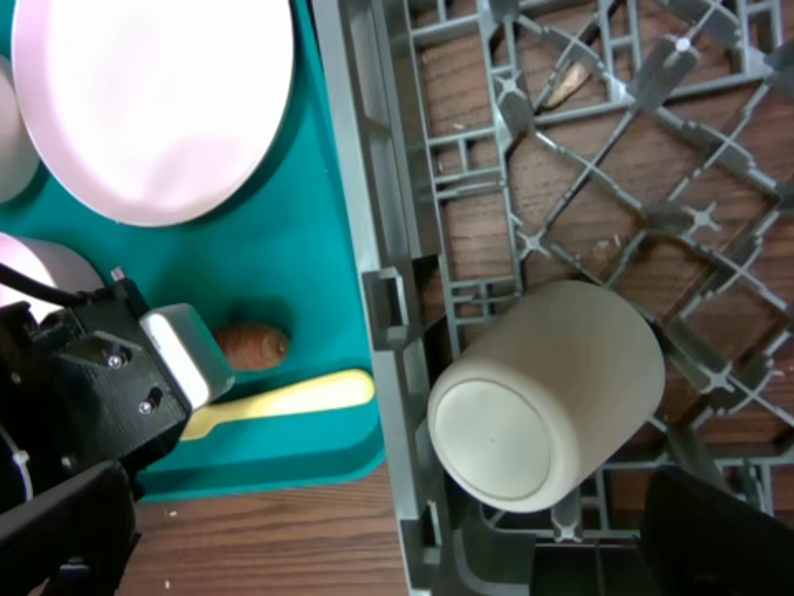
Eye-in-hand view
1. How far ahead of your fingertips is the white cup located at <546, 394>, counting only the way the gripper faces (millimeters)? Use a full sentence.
Ignoring sideways offset, the white cup located at <546, 394> is ahead of the fingertips along the tool axis by 66 millimeters.
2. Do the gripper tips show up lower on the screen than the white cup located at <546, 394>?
Yes.
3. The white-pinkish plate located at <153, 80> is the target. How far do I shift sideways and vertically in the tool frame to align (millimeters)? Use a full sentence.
In gripper coordinates, pointing the fingers straight at the white-pinkish plate located at <153, 80> calls for a shift of 139 millimeters left and 56 millimeters up.
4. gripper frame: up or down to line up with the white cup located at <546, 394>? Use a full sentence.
In gripper coordinates, the vertical direction toward the white cup located at <546, 394> is down.
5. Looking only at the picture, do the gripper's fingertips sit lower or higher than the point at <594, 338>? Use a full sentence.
The gripper's fingertips are lower in the picture.
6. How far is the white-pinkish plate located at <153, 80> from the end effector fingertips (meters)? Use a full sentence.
The distance from the fingertips to the white-pinkish plate located at <153, 80> is 0.306 meters.
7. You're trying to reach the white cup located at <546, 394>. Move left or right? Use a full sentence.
To grasp the white cup located at <546, 394>, the jaws have to slide right.
